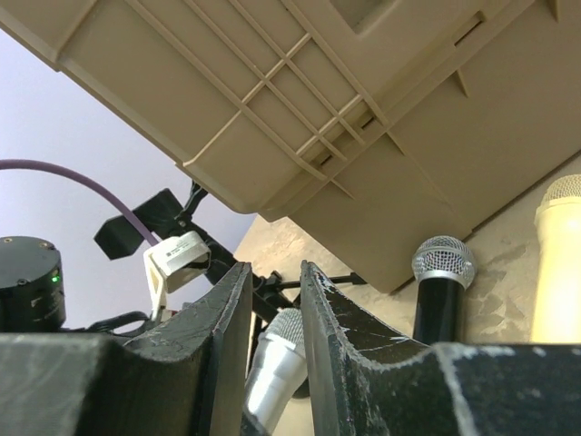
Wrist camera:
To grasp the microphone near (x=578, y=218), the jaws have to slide right.
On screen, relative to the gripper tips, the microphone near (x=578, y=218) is higher.
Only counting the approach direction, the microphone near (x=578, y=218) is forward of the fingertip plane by 95 mm.
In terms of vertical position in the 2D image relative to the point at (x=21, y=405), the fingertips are further up.
